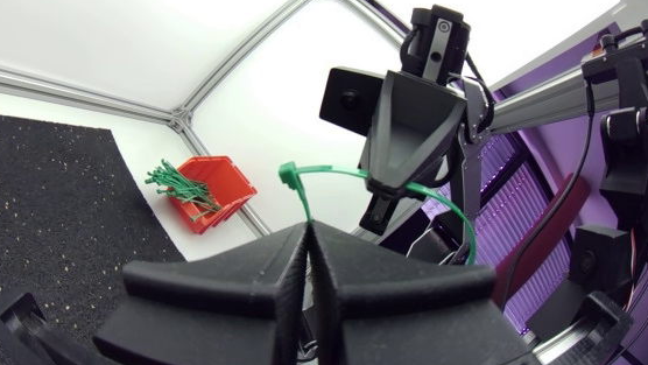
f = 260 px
Q1. At what distance from the camera does pixel (168,141) appear?
A1. 0.725 m

Q2. Looking at this photo, is pixel (268,100) farther from the camera than pixel (423,14)? Write 1 for yes and 0 for no.
A2. 1

Q3. Checking: how far is pixel (508,204) from my camera right now?
A3. 2.234 m

